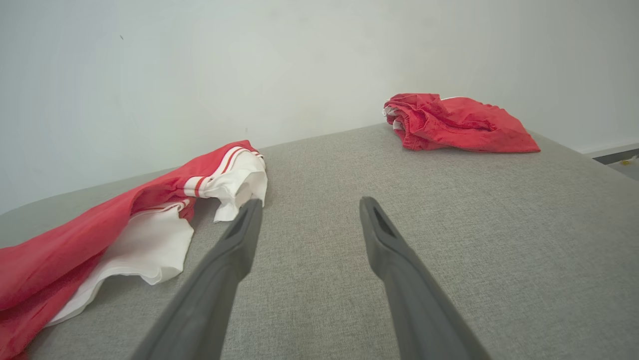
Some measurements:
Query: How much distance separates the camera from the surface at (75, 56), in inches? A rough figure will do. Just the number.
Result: 20
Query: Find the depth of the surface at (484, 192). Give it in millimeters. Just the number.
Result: 244
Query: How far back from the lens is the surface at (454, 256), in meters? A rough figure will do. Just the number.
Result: 0.19
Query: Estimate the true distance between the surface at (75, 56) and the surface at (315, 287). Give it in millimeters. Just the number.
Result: 718
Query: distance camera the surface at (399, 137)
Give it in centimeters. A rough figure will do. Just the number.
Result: 38
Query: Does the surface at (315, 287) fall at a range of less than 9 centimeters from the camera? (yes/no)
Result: No
